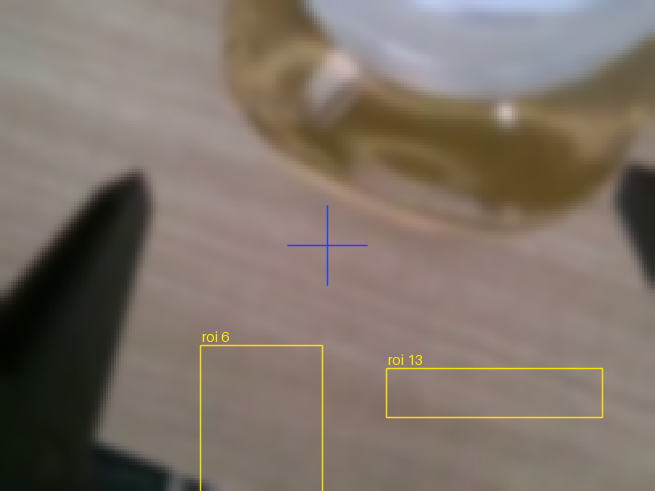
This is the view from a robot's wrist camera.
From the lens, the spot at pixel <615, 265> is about 0.205 m away.
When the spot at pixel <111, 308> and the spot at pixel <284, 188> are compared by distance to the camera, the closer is the spot at pixel <111, 308>.
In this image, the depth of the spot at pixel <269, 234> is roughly 0.218 m.
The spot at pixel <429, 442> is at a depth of 0.214 m.
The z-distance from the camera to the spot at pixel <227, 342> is 0.221 m.
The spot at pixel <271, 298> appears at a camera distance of 0.219 m.
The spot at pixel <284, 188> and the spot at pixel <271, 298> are 0.040 m apart.
